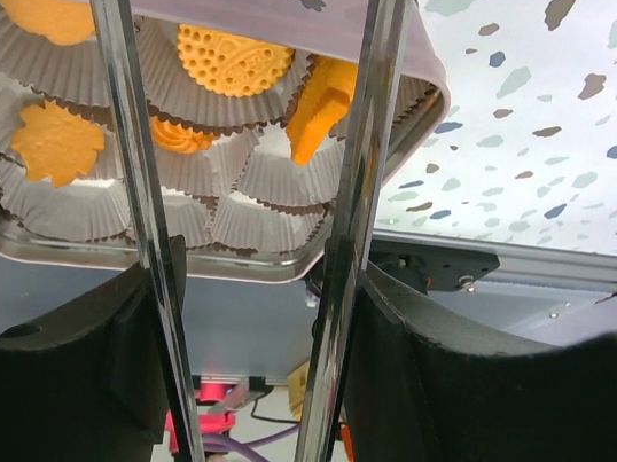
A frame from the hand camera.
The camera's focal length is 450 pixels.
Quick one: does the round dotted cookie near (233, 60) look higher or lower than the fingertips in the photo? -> higher
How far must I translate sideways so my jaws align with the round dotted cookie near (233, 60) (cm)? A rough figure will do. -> 1 left
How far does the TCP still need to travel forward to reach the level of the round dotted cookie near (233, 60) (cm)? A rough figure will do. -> 8
